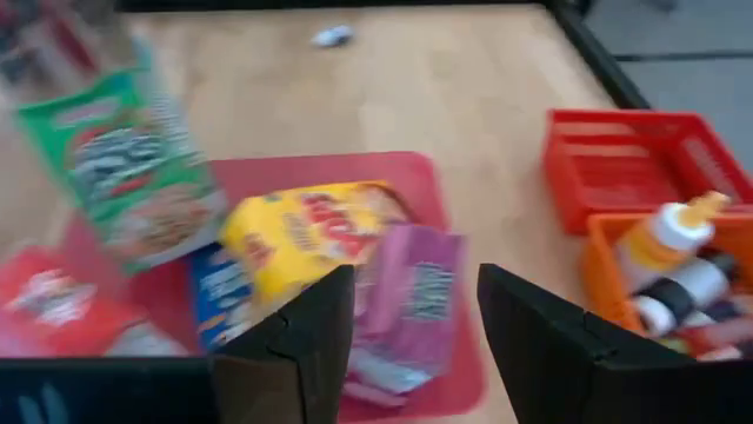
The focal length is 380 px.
Question: In the photo, does the yellow cap appear to the left of the hand? Return a boolean.
Answer: False

Question: Measure the gap from the fingertips to the purple Raisin Bran box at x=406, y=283. Measure in mm.
Answer: 67 mm.

Question: What's the depth to the yellow cap? Measure in mm.
Answer: 220 mm.

